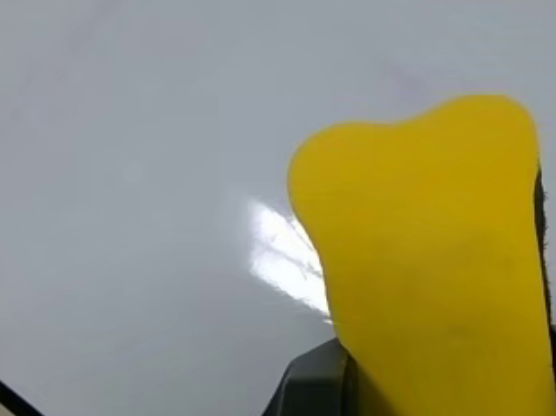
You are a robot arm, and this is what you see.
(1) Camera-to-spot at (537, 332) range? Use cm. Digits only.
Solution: 7.9
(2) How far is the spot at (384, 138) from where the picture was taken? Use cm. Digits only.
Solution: 9.4
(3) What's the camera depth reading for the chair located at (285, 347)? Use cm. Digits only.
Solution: not in view
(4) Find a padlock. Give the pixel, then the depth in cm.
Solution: padlock not visible
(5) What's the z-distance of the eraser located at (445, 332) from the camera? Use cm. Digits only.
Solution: 8.1
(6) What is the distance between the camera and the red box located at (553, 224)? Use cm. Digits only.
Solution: red box not visible
